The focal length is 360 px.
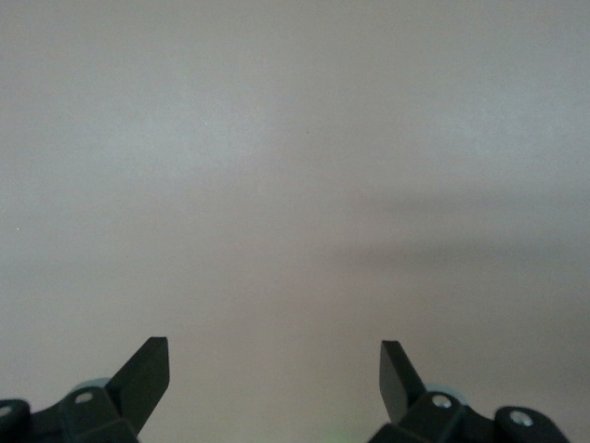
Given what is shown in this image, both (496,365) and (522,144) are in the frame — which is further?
(496,365)

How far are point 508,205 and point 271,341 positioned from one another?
1.553 feet

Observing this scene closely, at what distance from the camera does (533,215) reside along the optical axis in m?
0.603

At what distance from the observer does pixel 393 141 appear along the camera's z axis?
1.940 feet

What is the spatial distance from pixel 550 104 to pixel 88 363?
36.34 inches

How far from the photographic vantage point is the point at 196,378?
0.666 metres

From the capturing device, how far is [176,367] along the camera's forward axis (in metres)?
0.663

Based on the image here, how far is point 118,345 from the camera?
65.9 cm

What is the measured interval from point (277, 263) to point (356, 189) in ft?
0.606

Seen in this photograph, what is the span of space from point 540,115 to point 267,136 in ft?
1.463

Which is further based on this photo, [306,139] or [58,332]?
[58,332]

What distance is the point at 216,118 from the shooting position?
594 millimetres

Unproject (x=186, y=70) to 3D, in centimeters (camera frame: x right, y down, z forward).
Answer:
(-17.6, -24.5, 58.3)

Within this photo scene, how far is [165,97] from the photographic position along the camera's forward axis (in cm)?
59.1

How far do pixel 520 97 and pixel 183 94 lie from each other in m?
0.547

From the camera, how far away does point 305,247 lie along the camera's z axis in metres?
0.622

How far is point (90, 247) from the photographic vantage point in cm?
63.3

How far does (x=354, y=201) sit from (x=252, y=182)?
175mm

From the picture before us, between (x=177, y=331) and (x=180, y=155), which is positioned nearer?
(x=180, y=155)

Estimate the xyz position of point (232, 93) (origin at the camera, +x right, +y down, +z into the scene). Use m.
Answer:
(-0.101, -0.209, 0.587)

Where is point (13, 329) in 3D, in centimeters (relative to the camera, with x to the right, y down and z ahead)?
(-51.8, 19.9, 65.9)
